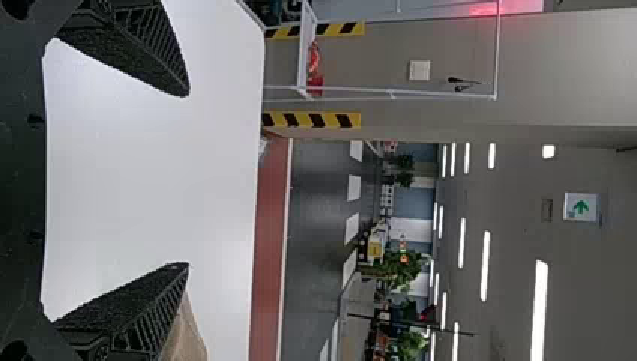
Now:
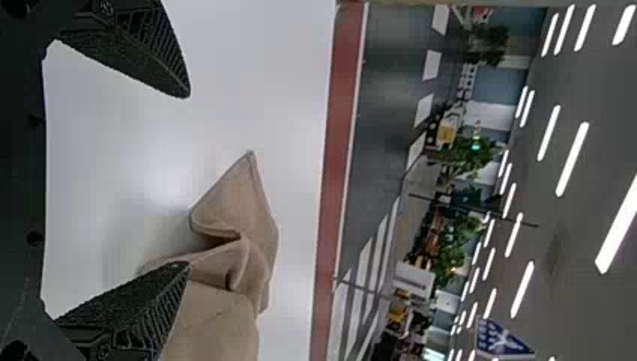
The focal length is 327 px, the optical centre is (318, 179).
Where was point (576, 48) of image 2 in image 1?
[465, 172]
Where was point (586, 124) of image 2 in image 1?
[487, 232]
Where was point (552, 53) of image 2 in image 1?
[449, 175]
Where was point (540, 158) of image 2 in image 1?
[460, 266]
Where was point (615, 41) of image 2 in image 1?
[490, 167]
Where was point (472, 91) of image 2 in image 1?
[393, 208]
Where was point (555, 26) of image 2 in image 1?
[446, 155]
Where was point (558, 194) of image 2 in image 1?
[483, 299]
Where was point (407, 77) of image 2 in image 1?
[333, 198]
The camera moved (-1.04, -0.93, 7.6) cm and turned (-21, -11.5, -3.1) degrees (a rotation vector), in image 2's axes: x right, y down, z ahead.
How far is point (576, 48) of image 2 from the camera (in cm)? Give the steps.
Same point in image 1: (465, 172)
Lens distortion: small
Corrected for the turn = (465, 172) rotated by (21, 11.5, 3.1) degrees = (574, 48)
Disparity in x = 574 - 576 = -2 px, too small to triangulate
Depth ≈ 674.2 cm
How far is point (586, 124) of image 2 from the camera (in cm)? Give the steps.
Same point in image 1: (487, 232)
Lens distortion: small
Corrected for the turn = (487, 232) rotated by (21, 11.5, 3.1) degrees = (582, 122)
Disparity in x = 582 - 586 = -4 px, too small to triangulate
Depth ≈ 509.9 cm
